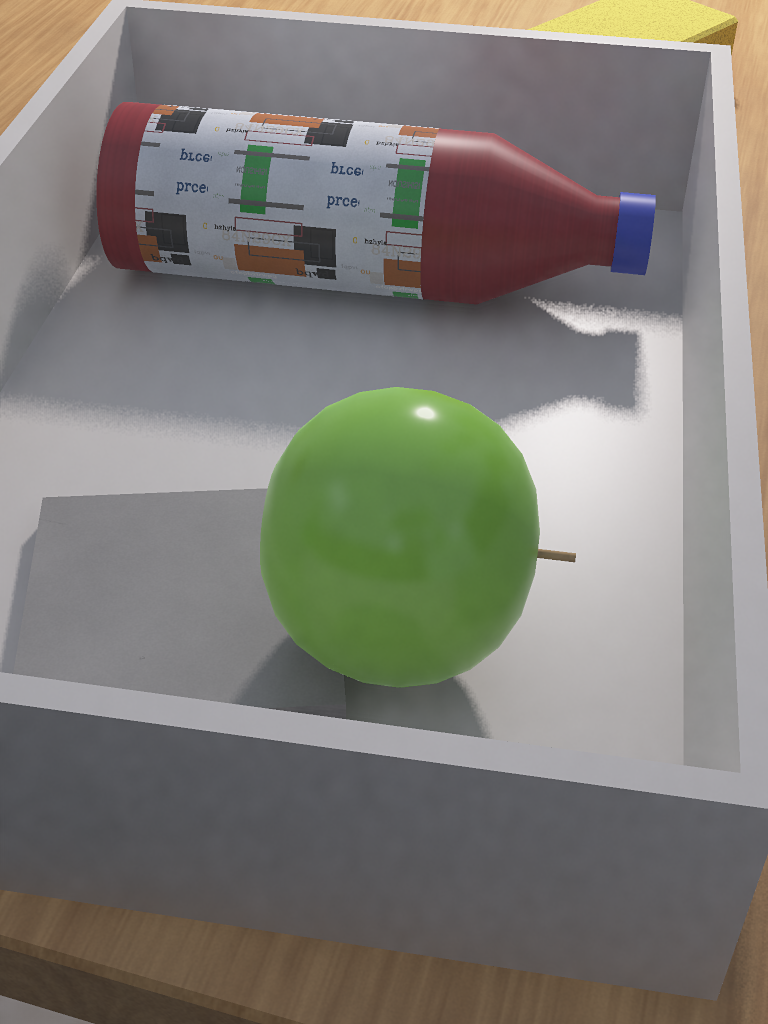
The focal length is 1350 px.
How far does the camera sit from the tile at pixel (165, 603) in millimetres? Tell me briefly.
Looks like 399 millimetres.

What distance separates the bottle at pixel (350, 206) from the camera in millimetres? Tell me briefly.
Around 495 millimetres.

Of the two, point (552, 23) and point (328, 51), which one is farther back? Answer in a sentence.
Point (552, 23) is further away.

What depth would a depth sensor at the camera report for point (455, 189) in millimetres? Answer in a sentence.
That's 490 millimetres.

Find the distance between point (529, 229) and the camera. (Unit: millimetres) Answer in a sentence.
The camera is 496 millimetres from point (529, 229).

